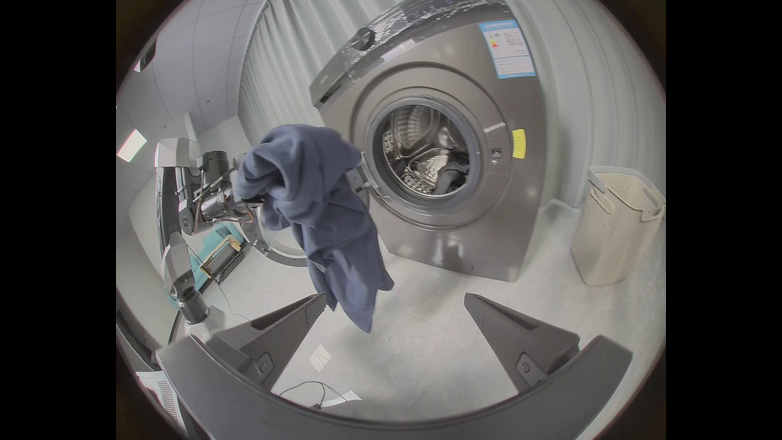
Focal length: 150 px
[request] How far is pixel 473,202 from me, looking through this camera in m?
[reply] roughly 0.347 meters
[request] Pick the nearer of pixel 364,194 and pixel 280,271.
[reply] pixel 364,194
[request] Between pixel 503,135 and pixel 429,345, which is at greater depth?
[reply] pixel 429,345
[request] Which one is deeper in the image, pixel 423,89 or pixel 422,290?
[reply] pixel 422,290
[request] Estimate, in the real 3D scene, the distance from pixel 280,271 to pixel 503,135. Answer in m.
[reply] roughly 1.589 meters
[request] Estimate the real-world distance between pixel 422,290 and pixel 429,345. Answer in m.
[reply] roughly 0.217 meters
